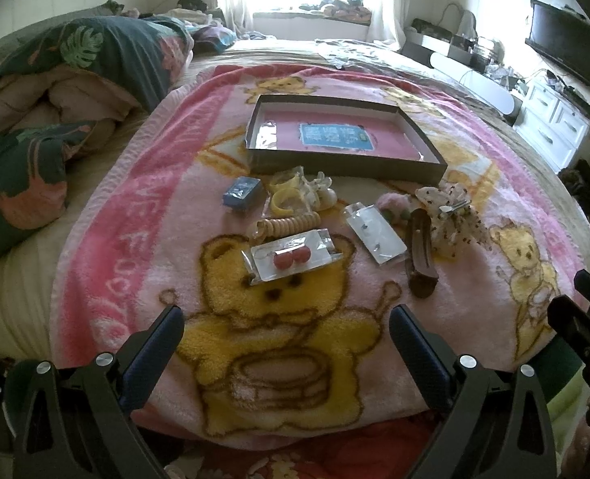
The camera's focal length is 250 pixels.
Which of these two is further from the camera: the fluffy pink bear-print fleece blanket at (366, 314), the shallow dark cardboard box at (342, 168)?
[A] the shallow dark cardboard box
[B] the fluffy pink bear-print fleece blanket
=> [A] the shallow dark cardboard box
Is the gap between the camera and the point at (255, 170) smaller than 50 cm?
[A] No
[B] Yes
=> [B] Yes
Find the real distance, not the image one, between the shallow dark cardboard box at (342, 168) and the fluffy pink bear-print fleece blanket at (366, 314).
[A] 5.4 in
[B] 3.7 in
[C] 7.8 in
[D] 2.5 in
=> [C] 7.8 in
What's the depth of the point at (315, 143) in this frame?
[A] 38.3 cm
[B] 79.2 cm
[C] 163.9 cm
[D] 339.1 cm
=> [A] 38.3 cm
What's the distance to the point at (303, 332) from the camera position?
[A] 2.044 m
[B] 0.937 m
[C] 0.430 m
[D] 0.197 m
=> [D] 0.197 m
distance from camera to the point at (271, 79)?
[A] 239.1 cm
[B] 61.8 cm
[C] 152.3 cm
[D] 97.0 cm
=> [B] 61.8 cm
